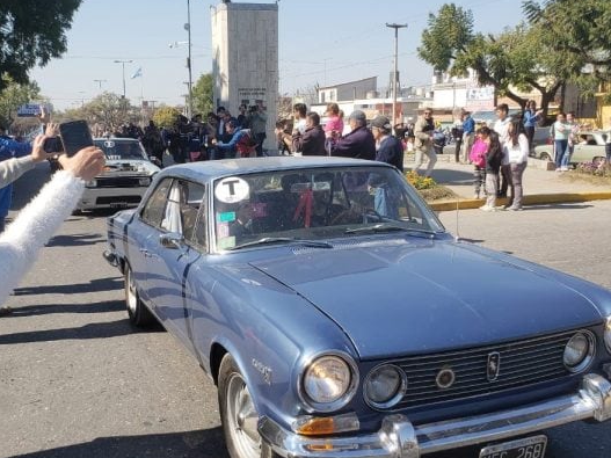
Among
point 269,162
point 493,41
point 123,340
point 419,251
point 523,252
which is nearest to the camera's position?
point 419,251

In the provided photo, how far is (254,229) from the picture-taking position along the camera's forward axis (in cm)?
401

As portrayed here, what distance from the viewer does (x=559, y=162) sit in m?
19.7

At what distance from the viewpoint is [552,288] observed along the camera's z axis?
3346 millimetres

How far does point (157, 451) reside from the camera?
365 centimetres

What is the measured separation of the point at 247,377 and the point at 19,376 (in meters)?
2.48

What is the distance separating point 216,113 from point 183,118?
134cm

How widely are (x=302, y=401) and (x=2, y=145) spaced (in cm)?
343

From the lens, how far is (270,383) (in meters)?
2.83

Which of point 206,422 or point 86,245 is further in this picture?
point 86,245

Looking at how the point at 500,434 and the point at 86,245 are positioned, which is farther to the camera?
the point at 86,245

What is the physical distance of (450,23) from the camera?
38.1m

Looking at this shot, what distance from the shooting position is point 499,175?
41.1ft

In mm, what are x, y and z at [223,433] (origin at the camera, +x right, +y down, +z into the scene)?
(-455, 1124, 3711)

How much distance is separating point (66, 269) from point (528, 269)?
5.94m

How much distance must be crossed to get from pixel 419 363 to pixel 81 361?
3.11 metres

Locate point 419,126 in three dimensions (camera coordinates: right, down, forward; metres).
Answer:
(2.50, -2.26, 15.18)

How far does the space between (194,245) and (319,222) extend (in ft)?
2.58

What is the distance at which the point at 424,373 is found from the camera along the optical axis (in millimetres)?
2829

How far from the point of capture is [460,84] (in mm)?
78730

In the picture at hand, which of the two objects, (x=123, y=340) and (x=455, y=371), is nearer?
(x=455, y=371)

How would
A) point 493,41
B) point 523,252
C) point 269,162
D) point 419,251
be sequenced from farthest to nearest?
point 493,41 → point 523,252 → point 269,162 → point 419,251

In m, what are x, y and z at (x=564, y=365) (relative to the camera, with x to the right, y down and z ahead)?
(1.17, 0.62, 3.17)
